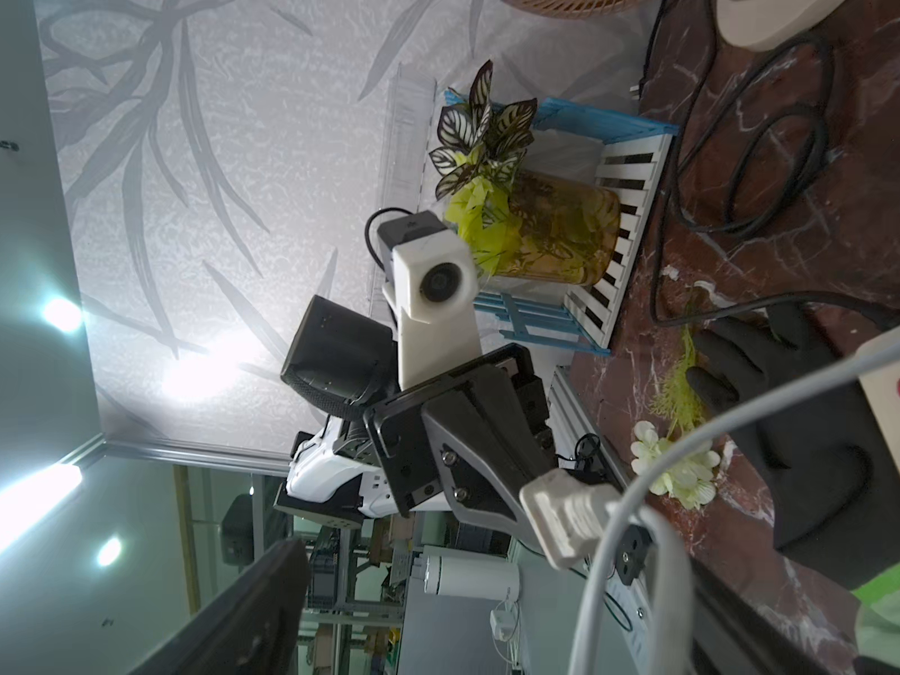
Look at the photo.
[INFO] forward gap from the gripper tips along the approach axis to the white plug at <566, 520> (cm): 2.4
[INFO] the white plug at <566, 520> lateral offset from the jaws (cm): right 3.0
